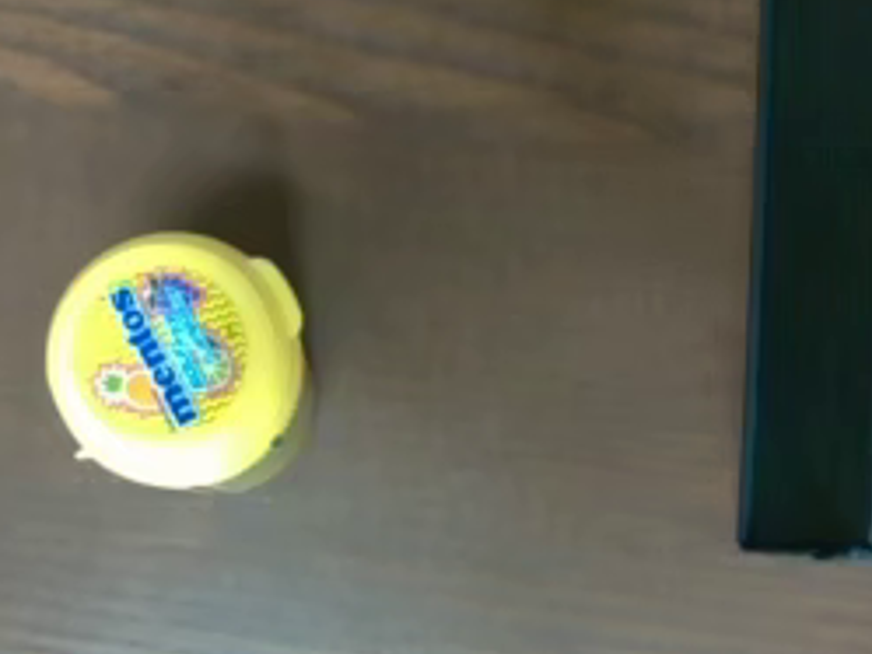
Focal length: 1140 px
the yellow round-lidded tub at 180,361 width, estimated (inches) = 2.2
